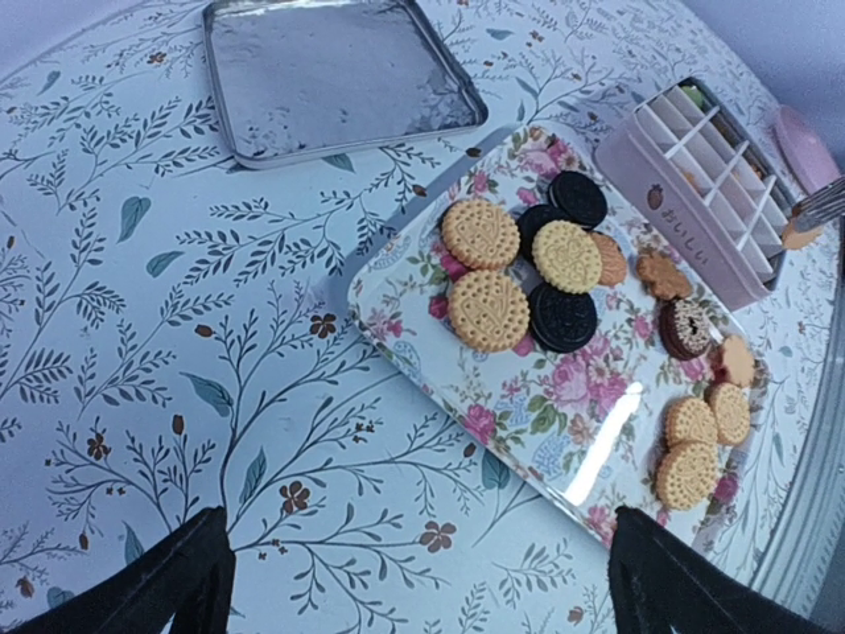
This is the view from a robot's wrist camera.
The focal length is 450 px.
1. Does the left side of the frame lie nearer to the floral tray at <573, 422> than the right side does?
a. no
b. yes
a. no
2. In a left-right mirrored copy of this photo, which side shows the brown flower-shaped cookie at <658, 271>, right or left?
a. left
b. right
a. left
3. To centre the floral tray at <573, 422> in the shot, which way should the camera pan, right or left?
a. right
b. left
a. right
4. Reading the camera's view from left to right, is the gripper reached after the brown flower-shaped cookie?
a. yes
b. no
b. no
